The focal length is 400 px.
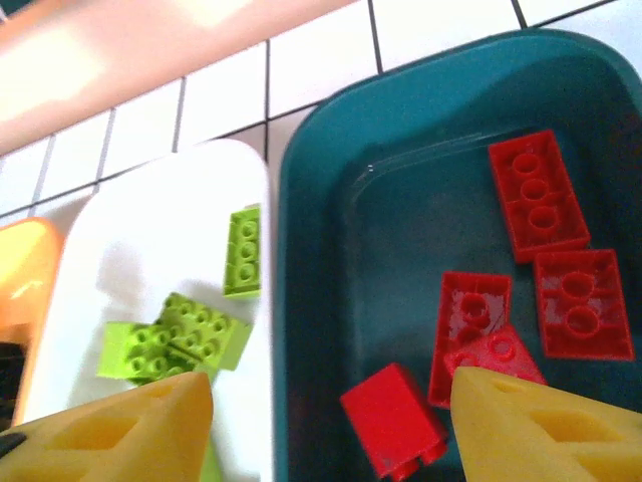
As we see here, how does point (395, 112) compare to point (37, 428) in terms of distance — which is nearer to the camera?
point (37, 428)

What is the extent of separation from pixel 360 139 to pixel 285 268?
100mm

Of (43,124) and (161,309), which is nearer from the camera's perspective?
(161,309)

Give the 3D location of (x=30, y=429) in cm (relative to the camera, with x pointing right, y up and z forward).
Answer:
(-4.8, -3.1, 6.5)

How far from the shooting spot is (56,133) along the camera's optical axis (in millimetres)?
475

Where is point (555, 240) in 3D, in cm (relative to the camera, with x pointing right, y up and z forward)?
(11.1, 0.2, 18.7)

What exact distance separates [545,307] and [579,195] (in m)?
0.069

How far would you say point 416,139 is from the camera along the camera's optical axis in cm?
24.6

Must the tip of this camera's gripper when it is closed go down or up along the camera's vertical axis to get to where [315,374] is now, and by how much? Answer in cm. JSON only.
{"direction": "down", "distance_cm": 2.8}

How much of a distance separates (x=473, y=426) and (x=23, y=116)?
1.872ft

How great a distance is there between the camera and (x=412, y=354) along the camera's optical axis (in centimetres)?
21.3

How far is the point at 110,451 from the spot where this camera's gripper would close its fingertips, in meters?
0.048

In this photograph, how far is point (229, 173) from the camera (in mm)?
266

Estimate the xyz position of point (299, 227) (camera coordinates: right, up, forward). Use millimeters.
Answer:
(-11, 10, 213)

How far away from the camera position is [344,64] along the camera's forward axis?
1.048 feet

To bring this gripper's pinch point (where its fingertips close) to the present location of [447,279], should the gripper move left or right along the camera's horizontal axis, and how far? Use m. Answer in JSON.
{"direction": "right", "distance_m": 0.062}

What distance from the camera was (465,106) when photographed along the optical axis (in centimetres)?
22.4

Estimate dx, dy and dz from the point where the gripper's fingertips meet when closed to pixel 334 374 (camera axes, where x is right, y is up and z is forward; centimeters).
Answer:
(0.5, -3.4, 11.8)

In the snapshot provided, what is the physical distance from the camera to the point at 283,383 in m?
0.171

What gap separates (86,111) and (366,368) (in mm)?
441

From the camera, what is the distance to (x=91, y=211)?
0.917 feet

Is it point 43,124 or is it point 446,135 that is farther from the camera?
point 43,124

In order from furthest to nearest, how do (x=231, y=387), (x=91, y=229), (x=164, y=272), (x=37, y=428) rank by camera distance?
(x=164, y=272)
(x=91, y=229)
(x=231, y=387)
(x=37, y=428)

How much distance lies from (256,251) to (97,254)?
0.390ft

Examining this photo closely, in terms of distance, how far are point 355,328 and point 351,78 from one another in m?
0.197

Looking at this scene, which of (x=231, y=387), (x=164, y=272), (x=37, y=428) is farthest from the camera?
(x=164, y=272)

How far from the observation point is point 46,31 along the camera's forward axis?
1.203 ft
